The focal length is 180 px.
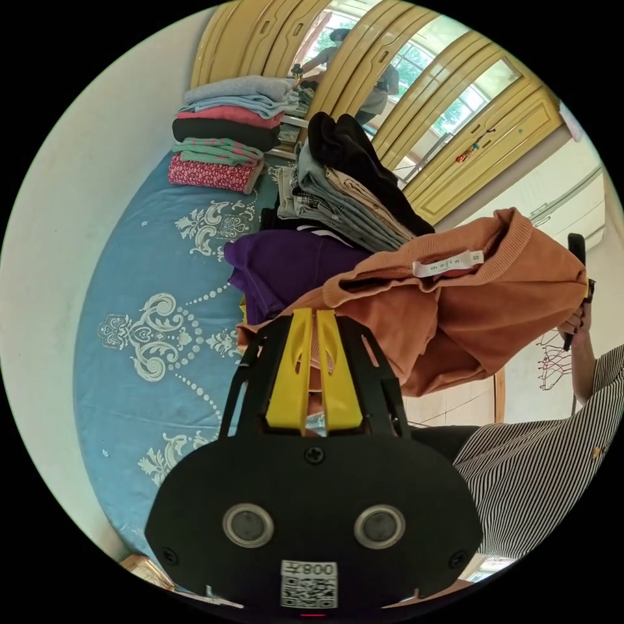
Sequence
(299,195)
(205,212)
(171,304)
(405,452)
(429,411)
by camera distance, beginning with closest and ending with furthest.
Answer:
(405,452) < (299,195) < (171,304) < (205,212) < (429,411)

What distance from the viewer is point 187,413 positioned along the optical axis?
0.35 m

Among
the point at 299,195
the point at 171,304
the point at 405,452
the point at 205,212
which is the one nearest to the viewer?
the point at 405,452

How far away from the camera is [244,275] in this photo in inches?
14.83

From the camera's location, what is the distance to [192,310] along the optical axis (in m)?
0.42

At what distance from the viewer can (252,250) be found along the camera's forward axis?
355 millimetres

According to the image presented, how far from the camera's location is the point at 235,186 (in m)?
0.51

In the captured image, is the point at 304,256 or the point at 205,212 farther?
the point at 205,212

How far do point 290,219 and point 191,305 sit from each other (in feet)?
1.11

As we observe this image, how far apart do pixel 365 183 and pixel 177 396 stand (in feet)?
2.06

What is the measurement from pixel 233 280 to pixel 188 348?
0.692 feet

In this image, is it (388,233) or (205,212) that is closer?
(388,233)

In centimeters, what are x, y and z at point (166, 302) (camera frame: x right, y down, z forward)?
(-40.0, -4.1, 39.6)

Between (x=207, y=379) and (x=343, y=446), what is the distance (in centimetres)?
45.4

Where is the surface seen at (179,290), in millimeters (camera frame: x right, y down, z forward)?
(-372, -74, 416)

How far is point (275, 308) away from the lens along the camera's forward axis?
31.0 cm

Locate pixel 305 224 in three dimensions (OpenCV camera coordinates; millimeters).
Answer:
(-22, -214, 389)

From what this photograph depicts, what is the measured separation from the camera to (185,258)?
1.448 ft

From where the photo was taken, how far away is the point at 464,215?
3.081 feet

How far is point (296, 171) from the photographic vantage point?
35.0 cm

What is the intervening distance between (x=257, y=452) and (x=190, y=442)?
19.33 inches

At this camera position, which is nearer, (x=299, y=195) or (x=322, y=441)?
(x=322, y=441)

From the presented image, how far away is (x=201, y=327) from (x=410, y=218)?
57.8cm
